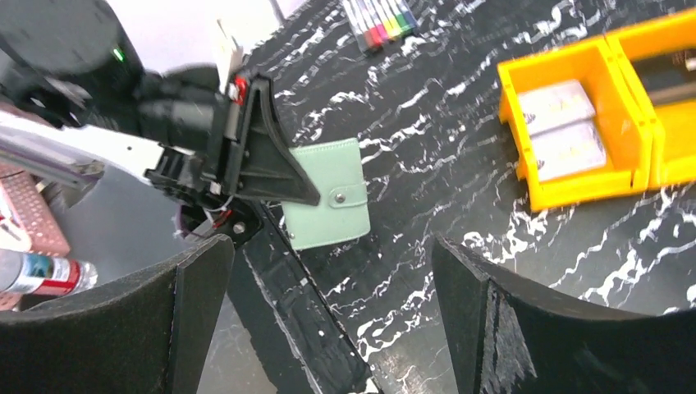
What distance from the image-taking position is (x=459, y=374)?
11.5 centimetres

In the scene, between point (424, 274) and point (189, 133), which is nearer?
point (189, 133)

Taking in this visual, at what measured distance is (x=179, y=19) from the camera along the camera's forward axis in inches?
26.01

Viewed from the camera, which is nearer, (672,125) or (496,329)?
(496,329)

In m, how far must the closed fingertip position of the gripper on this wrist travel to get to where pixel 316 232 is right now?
0.210

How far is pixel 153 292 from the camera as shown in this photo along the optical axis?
87 mm

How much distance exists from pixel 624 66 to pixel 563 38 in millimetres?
148

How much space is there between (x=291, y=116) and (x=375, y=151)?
0.583 ft

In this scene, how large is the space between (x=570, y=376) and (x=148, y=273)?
10.2cm

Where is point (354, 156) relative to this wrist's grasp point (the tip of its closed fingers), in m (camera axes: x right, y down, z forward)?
(0.013, -0.058, 0.177)

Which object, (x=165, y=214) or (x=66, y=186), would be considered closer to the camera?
(x=165, y=214)

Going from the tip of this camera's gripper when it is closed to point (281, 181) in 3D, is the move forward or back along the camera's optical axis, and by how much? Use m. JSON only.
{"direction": "forward", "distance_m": 0.172}

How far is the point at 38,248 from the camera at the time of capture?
646mm

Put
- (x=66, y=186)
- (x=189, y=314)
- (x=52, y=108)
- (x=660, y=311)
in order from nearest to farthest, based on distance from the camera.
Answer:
(x=189, y=314) < (x=52, y=108) < (x=660, y=311) < (x=66, y=186)

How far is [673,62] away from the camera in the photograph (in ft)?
1.402

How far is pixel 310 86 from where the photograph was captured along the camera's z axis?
0.636 m

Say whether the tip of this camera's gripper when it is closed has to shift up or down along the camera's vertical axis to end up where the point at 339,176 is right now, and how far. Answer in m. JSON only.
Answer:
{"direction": "up", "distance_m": 0.041}

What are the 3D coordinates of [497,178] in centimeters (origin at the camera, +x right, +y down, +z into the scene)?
(19.9, -3.0, 47.5)

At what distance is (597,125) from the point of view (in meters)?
0.447

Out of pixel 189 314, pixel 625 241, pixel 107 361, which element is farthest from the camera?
pixel 625 241

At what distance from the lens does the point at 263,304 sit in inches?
20.46

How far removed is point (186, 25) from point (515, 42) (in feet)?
1.929

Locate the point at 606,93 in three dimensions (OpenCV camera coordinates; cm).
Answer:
(30.2, -12.5, 41.3)

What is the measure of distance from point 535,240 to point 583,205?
71mm

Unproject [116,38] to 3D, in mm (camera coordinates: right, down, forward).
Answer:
(-140, -97, 212)

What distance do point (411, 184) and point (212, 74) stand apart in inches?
12.26

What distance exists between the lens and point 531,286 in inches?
3.43
